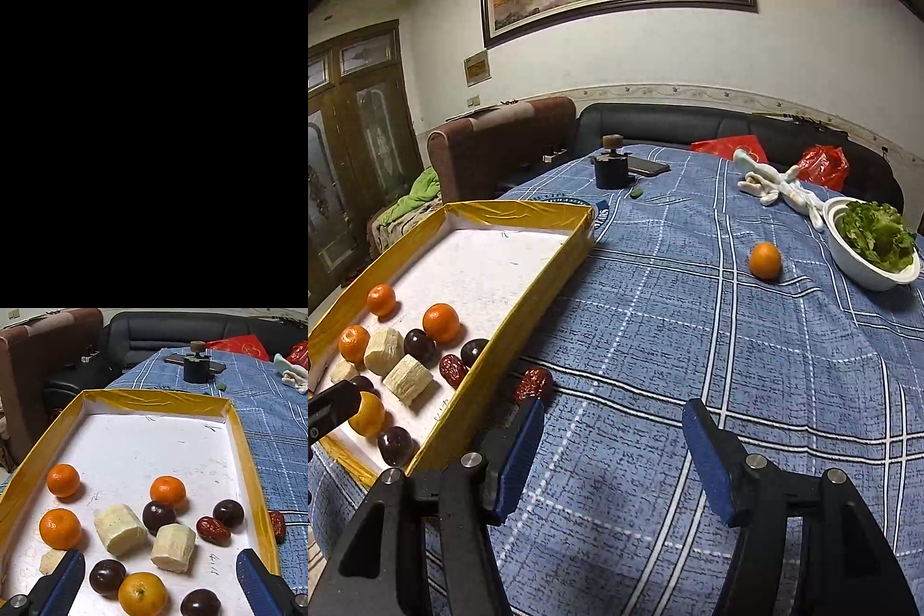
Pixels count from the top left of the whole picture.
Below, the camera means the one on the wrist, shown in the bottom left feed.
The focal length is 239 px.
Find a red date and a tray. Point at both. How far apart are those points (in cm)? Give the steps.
Red date: at (213, 531), depth ≈ 19.4 cm
Tray: at (252, 476), depth ≈ 21.4 cm
Gap in the image plane ≈ 6.3 cm
Depth gap = 21.4 - 19.4 = 2.0 cm
Distance = √(gap in the image plane² + depth gap²) = √(6.3² + 2.0²) = 6.6 cm
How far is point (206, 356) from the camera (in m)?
0.47
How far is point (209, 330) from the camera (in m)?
1.24
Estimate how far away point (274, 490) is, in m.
0.25
